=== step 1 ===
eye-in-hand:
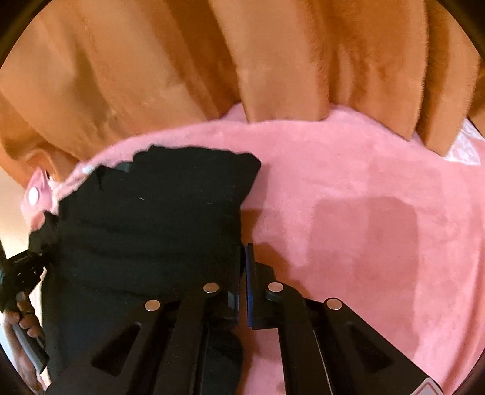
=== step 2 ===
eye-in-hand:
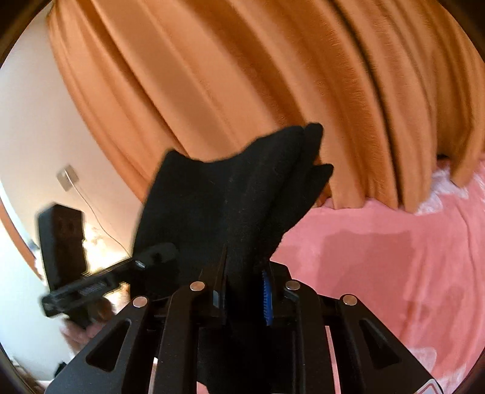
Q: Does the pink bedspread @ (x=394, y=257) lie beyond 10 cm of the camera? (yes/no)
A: Yes
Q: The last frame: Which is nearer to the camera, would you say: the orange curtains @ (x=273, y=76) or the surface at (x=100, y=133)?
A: The orange curtains @ (x=273, y=76)
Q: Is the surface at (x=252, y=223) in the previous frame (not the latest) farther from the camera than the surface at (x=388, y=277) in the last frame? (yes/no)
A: No
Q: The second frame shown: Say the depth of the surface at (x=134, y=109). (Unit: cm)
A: 50.3 cm
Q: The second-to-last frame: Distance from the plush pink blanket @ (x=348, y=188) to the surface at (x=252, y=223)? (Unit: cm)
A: 8.4 cm
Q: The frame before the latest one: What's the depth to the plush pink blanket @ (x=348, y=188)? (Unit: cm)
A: 13.5 cm
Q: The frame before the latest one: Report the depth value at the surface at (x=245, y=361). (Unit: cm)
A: 9.4 cm
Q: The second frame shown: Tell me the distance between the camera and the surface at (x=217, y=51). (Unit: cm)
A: 30.7 cm
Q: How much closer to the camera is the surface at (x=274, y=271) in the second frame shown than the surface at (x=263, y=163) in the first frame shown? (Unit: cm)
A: 7.7 cm
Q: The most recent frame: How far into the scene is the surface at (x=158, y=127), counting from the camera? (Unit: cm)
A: 53.3 cm
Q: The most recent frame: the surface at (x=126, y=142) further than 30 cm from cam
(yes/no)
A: Yes
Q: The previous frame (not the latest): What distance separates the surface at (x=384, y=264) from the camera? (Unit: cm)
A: 9.9 cm
